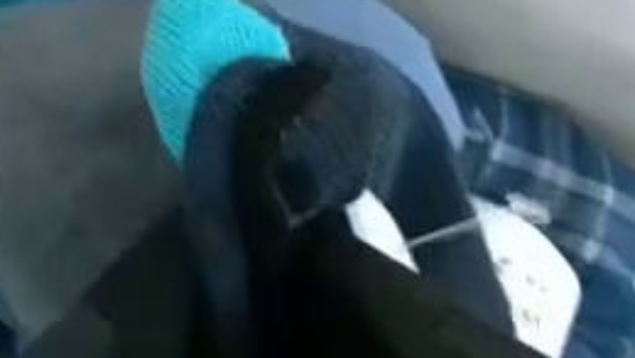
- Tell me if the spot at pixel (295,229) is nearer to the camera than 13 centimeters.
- yep
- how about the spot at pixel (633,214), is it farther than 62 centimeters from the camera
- nope
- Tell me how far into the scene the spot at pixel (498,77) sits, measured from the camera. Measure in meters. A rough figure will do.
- Roughly 0.25 meters from the viewpoint.
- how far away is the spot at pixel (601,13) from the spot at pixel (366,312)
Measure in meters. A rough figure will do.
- Just about 0.16 meters.
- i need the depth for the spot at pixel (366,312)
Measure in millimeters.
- Approximately 75 millimeters.
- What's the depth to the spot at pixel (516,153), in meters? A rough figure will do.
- 0.25 meters or so.
